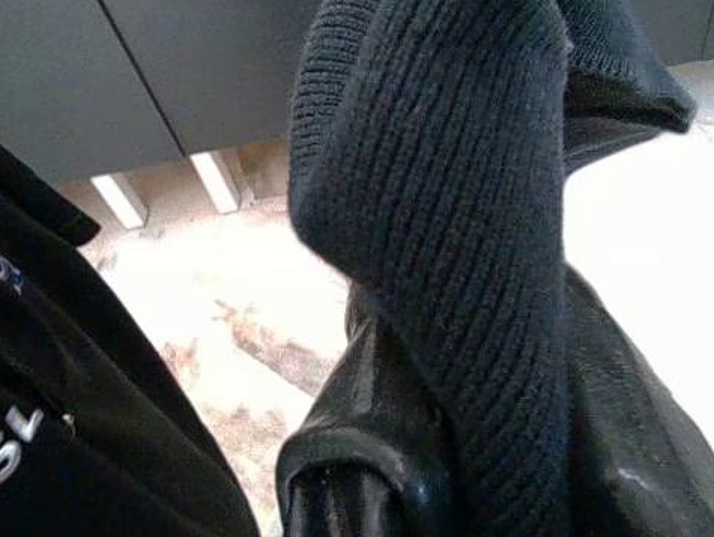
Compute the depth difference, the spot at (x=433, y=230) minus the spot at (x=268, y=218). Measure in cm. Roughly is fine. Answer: -114 cm.
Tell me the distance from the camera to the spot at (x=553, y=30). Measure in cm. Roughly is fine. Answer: 6 cm.
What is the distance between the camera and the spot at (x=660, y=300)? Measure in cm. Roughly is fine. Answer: 88 cm.
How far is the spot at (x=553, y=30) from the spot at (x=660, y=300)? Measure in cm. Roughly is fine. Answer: 93 cm.
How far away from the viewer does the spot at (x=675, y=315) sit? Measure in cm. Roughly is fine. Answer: 86 cm.
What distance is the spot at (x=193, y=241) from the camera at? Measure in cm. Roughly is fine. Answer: 120 cm.
